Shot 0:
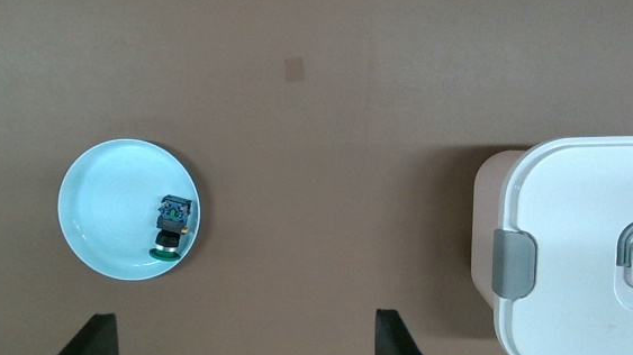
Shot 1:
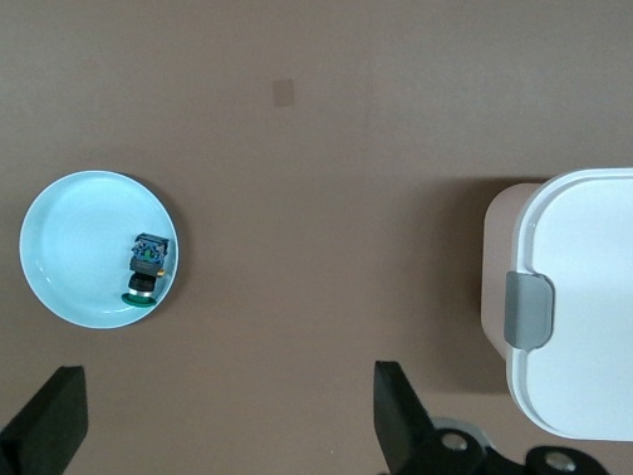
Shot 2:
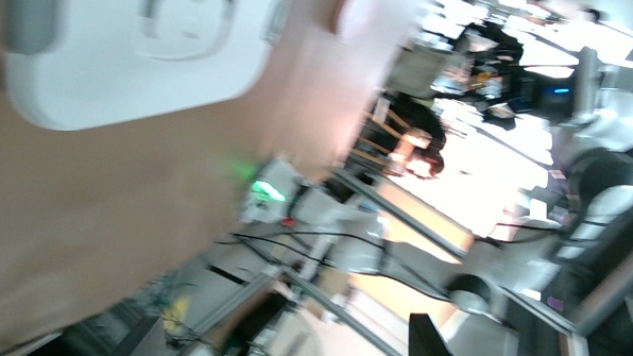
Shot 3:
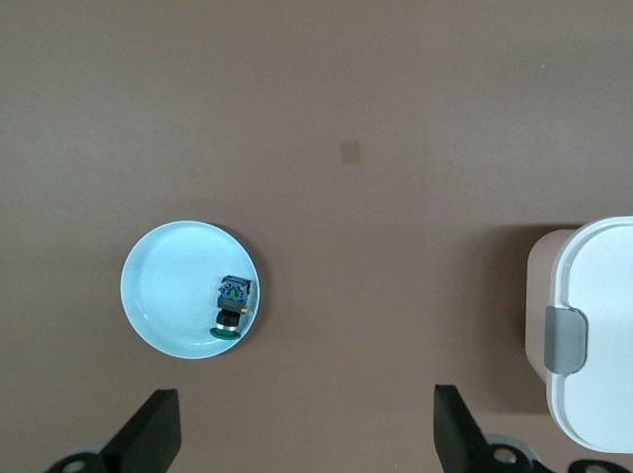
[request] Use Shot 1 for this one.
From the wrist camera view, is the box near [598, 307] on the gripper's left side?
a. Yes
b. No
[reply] b
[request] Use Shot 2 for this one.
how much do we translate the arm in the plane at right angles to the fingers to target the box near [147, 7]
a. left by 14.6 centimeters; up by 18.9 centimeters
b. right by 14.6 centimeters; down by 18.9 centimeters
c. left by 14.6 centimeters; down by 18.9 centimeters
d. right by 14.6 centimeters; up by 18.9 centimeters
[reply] a
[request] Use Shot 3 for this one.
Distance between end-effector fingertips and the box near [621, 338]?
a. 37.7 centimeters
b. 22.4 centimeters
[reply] a
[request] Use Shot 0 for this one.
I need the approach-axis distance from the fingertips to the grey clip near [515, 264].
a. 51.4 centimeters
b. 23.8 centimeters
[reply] b
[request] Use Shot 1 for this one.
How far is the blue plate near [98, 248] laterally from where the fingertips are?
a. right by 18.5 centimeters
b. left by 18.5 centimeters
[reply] b
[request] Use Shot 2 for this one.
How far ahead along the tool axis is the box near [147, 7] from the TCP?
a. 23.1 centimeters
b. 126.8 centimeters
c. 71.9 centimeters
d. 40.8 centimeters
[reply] a
